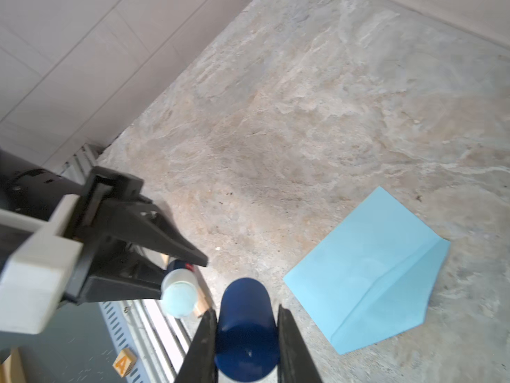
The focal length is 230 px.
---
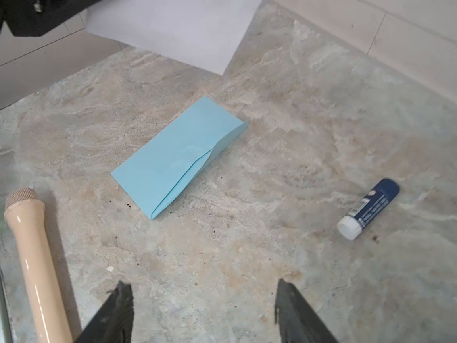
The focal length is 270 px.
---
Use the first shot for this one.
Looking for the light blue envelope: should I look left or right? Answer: Right
